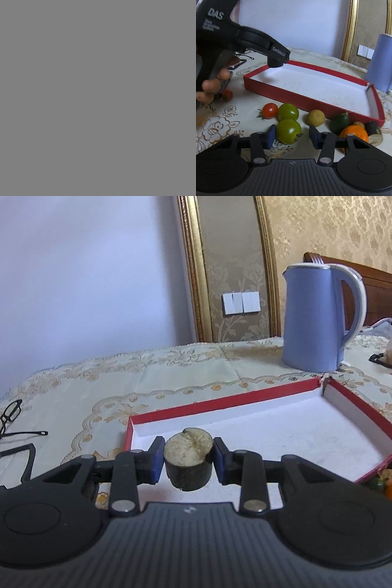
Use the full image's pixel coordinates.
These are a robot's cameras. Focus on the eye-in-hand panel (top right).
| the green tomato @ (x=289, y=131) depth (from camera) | 13.9 cm |
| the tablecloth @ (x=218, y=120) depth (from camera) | 16.7 cm |
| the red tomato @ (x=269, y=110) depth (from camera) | 18.0 cm |
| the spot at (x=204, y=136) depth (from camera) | 13.4 cm |
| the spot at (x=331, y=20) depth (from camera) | 80.2 cm |
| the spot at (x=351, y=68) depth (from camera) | 52.7 cm |
